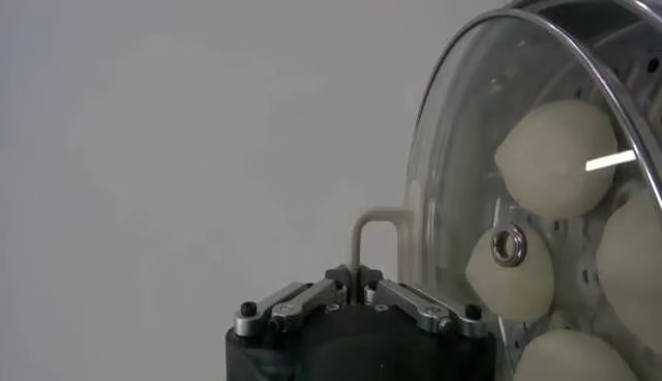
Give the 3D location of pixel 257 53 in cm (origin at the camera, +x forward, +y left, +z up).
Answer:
(57.4, 12.8, 23.4)

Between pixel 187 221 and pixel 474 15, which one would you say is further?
pixel 474 15

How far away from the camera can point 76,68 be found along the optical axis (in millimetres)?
547

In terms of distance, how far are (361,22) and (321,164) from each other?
0.273 meters

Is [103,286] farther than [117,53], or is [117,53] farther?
[117,53]

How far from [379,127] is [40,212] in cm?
54.3

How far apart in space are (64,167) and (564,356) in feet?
2.145

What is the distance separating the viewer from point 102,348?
19.15 inches

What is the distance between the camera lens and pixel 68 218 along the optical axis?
513 mm

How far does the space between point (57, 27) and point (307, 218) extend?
52.0 cm

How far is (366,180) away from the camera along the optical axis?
54.7 cm

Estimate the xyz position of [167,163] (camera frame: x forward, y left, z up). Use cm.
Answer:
(53.2, 26.0, 4.5)

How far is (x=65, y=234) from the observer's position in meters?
0.510

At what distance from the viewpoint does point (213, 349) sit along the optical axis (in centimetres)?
49.1

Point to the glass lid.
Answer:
(455, 155)

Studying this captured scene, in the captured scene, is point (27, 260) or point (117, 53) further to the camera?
point (117, 53)

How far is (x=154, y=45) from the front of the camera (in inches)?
22.16

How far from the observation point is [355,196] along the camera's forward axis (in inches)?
21.30
